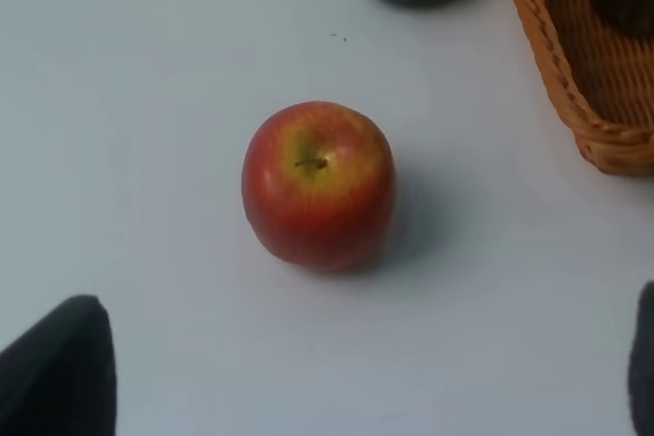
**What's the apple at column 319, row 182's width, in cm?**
7.3

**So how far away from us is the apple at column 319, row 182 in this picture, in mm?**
376

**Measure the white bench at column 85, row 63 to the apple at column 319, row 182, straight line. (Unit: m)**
0.204

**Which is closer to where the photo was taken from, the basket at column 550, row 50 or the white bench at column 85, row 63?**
basket

